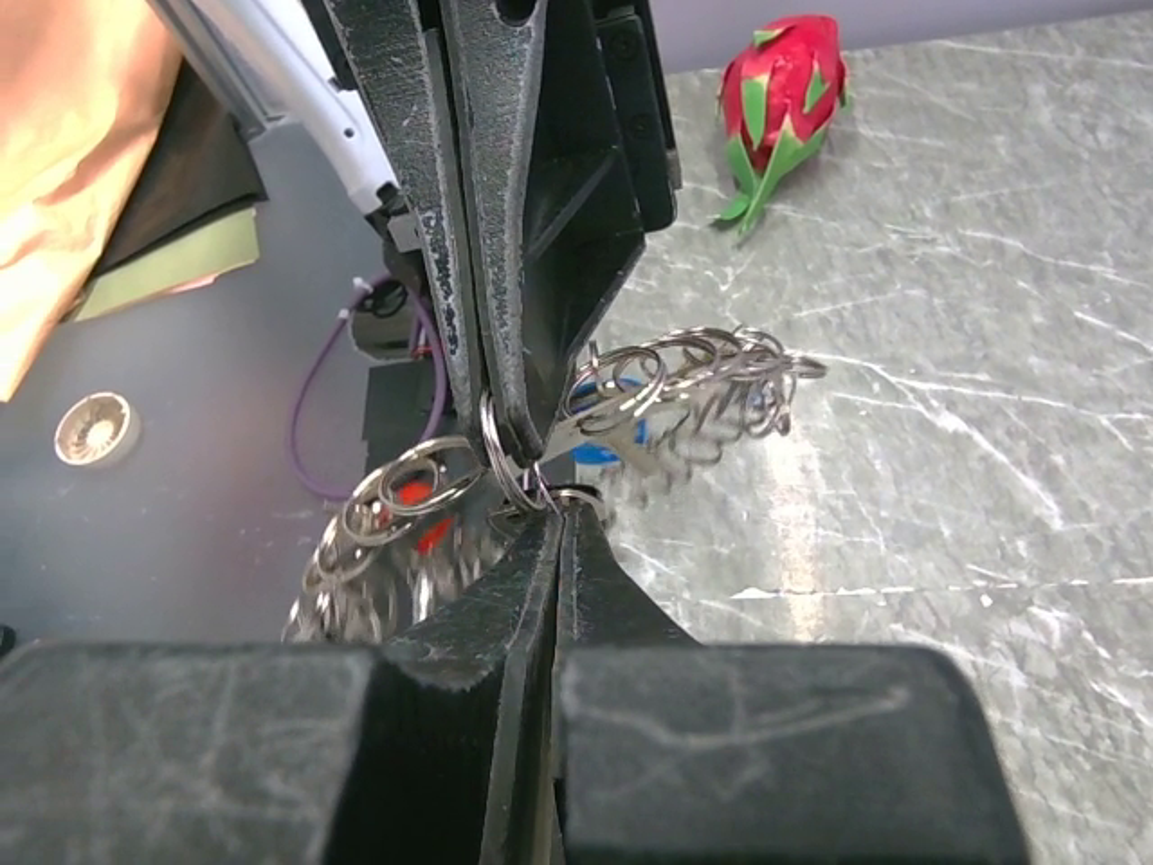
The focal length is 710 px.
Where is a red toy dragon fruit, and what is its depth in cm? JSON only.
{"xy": [786, 85], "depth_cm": 53.4}
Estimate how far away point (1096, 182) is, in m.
0.554
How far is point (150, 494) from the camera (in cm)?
54.8
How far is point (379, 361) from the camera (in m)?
0.570
